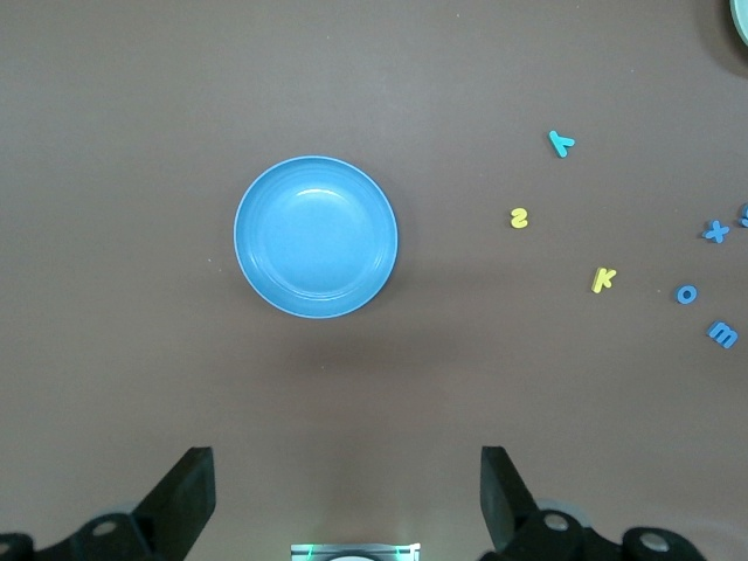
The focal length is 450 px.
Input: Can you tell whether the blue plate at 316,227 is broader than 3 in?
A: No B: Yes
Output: B
